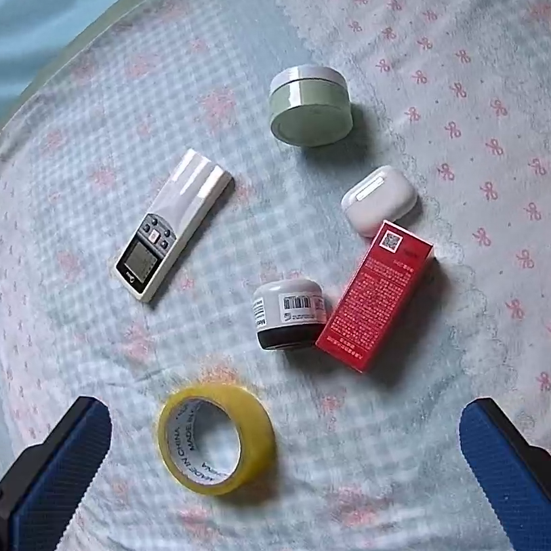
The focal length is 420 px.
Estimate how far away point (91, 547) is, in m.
0.41
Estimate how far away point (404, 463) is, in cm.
29.6
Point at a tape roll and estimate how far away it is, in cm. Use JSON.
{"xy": [215, 434], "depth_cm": 36.5}
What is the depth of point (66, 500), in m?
0.08
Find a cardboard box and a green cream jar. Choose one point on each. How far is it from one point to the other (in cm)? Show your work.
Cardboard box: at (392, 266), depth ≈ 28.7 cm
Green cream jar: at (309, 97), depth ≈ 30.0 cm
Difference in the image plane ≈ 14.3 cm
Depth difference = 30.0 - 28.7 = 1.3 cm
Distance = √(difference in the image plane² + depth difference²) = √(14.3² + 1.3²) = 14.4 cm
